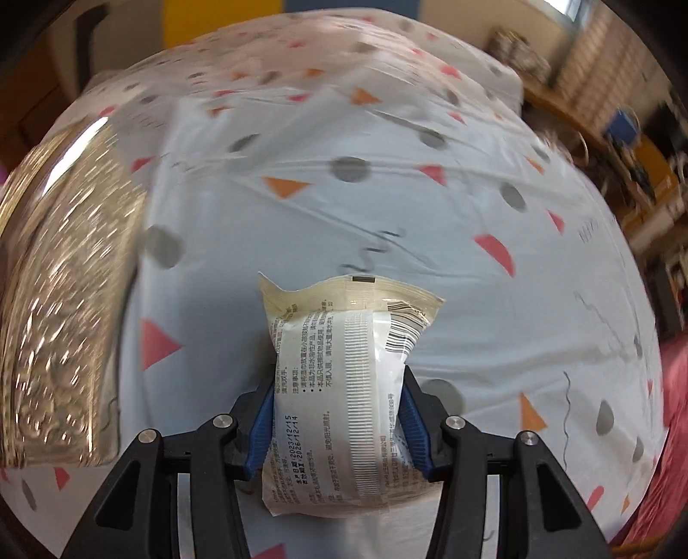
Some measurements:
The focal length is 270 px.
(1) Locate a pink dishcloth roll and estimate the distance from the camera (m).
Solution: not in this picture
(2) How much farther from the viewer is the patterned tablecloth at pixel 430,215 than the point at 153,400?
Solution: 0.065 m
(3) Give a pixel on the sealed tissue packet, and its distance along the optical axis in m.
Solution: 344,383, 0.087 m
